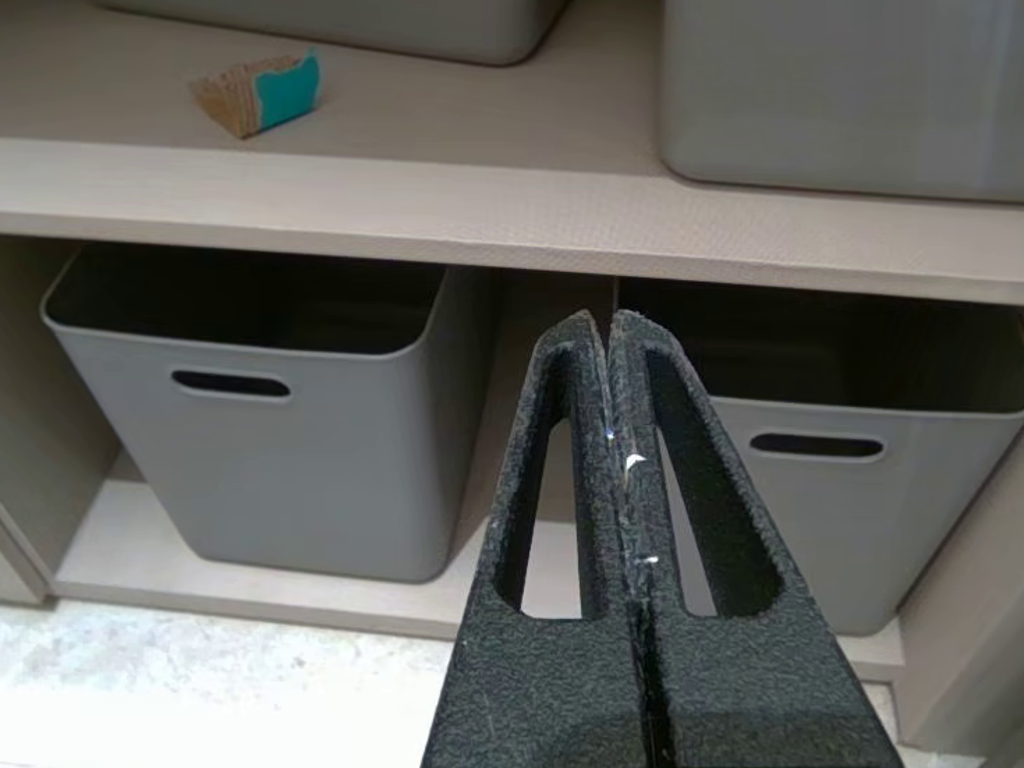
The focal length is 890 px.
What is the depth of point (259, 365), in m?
0.57
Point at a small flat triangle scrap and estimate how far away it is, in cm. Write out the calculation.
Pixel: (258, 94)
Edge pixels: (205, 114), (321, 76)
Span in pixels = √((321 − 205)² + (114 − 76)²) = 122 px
True span ≈ 7.5 cm
Depth = focal length × true span / span in pixels = 890 × 7.5 / 122 = 54.7 cm
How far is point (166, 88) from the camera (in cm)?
55.1
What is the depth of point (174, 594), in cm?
77.1
